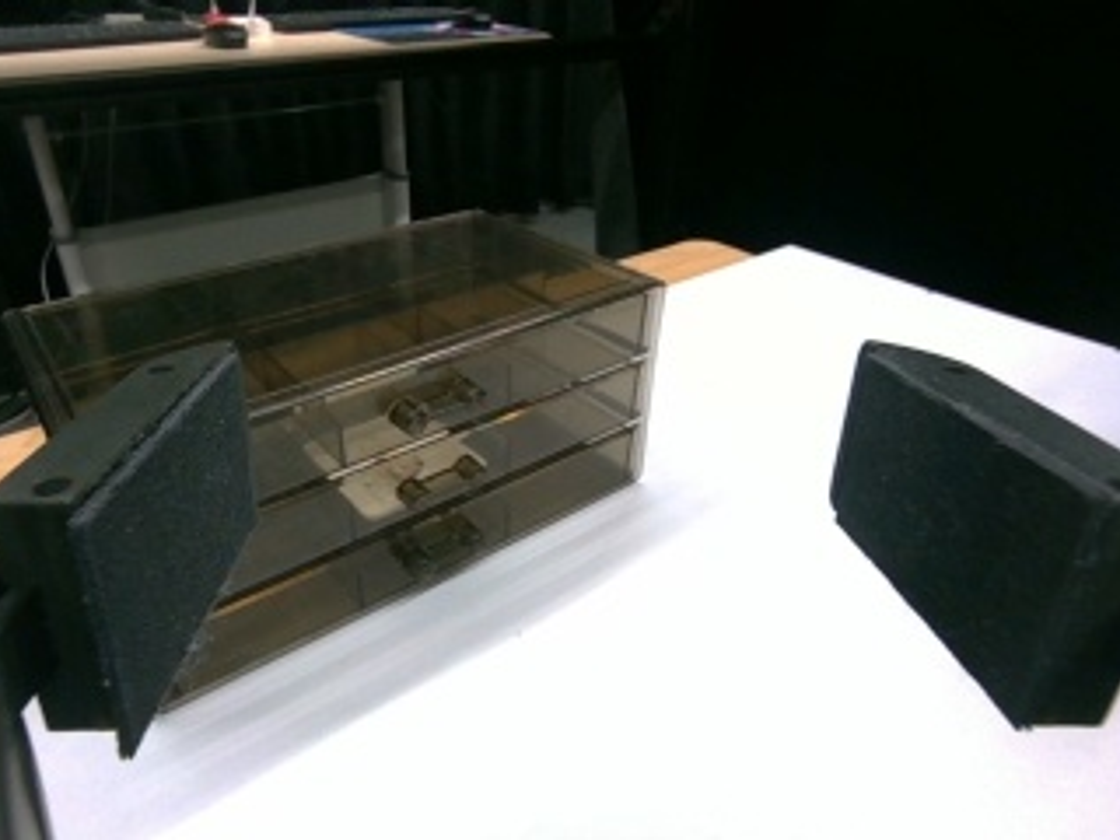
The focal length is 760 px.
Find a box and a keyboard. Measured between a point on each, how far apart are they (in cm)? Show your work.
Box: at (446, 341), depth ≈ 27.1 cm
Keyboard: at (54, 36), depth ≈ 121.0 cm
Gap in the image plane ≈ 90.6 cm
Depth gap = 121.0 - 27.1 = 93.9 cm
Distance = √(gap in the image plane² + depth gap²) = √(90.6² + 93.9²) = 130.5 cm
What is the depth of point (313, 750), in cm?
25.0
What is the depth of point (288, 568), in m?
0.266
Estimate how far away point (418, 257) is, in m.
0.384
